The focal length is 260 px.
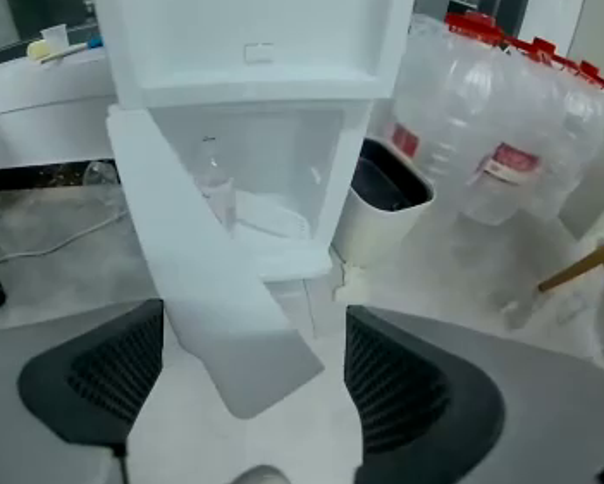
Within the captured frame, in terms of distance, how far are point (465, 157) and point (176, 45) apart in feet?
1.90

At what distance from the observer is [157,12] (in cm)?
15.2

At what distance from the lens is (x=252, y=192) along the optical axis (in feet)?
1.58

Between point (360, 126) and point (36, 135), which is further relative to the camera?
point (36, 135)

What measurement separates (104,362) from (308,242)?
0.48 meters

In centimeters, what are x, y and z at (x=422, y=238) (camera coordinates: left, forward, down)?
(-31.6, 67.9, -0.1)

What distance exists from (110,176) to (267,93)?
1.894 feet

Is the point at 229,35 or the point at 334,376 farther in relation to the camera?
the point at 334,376

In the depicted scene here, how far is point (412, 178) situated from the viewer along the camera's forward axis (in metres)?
0.54

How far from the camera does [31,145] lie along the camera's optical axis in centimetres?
46.5

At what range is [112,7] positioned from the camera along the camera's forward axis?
0.12 metres

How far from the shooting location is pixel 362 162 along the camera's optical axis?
0.63 meters

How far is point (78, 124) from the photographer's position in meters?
0.47

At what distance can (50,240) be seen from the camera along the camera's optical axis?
19.81 inches

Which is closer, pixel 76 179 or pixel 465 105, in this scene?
pixel 465 105

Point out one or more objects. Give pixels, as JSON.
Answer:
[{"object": "white cabinet door", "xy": [209, 266]}]

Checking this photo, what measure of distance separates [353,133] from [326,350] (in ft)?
1.26

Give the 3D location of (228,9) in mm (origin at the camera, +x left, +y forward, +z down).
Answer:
(61, 170, -210)
